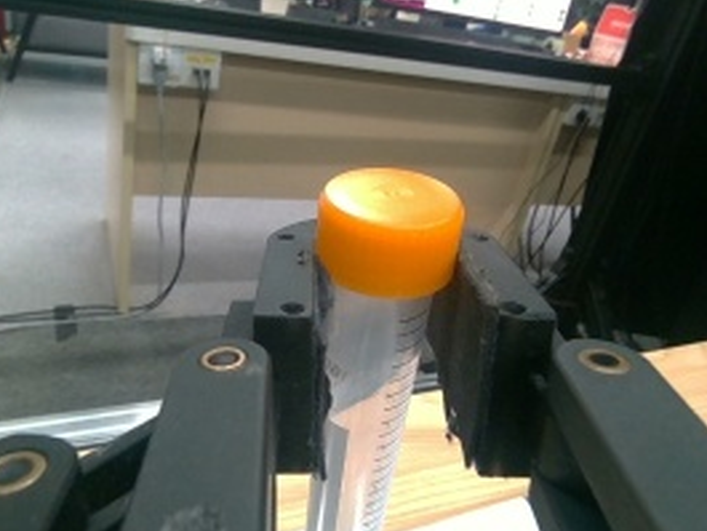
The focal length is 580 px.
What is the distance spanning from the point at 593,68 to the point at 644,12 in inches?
7.43

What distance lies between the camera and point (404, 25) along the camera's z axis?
169.4 cm

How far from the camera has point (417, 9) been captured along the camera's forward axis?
167.1 centimetres

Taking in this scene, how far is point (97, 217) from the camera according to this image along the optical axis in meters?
1.913

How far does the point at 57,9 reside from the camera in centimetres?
74.9

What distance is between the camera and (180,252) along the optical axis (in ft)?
4.668

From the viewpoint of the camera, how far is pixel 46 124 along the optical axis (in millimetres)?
2648

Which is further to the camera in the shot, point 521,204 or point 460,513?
point 521,204

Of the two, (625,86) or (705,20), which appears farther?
(625,86)

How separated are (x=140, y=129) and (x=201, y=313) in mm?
519

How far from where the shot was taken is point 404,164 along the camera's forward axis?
160.2 centimetres

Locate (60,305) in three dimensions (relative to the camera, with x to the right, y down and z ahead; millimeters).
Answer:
(-760, 104, 1443)

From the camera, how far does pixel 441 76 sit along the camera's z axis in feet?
4.806

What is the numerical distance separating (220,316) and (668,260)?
3.619 ft

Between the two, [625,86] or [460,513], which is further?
[625,86]

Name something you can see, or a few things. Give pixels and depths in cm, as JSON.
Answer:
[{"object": "orange-capped tube", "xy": [380, 345], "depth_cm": 9.9}]

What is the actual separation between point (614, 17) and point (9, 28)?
136.98 inches

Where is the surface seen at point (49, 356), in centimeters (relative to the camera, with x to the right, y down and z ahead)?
(-69.7, 20.8, 127.6)
